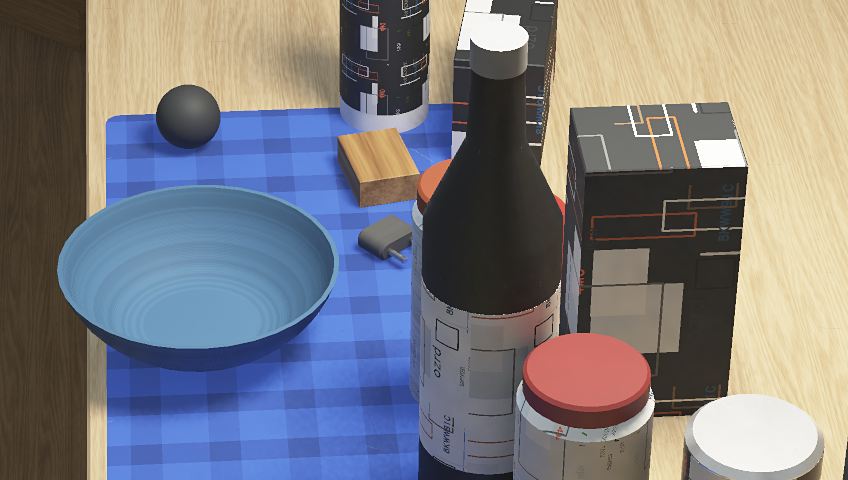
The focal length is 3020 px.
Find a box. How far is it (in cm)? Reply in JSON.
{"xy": [657, 240], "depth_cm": 170.7}
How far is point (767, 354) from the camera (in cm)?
183.4
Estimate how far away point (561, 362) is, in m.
1.611
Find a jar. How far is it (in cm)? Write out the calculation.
Pixel: (584, 411)
Opposite edges: (516, 406), (653, 406)
Apparent span = 653 - 516 = 137 px
Real span: about 7.3 cm
Depth = focal length * real span / apparent span = 3020 * 7.3 / 137 = 160.9 cm
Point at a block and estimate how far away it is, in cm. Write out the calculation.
Pixel: (377, 167)
Opposite edges: (343, 172), (413, 162)
Apparent span = sqrt((413 - 343)^2 + (172 - 162)^2) = 71 px
Real span: about 4.7 cm
Depth = focal length * real span / apparent span = 3020 * 4.7 / 71 = 199.9 cm
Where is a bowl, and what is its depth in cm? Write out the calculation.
Pixel: (198, 275)
Opposite edges: (58, 278), (335, 278)
Apparent span = 335 - 58 = 277 px
Real span: about 16.6 cm
Depth = focal length * real span / apparent span = 3020 * 16.6 / 277 = 181.0 cm
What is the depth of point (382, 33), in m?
1.982
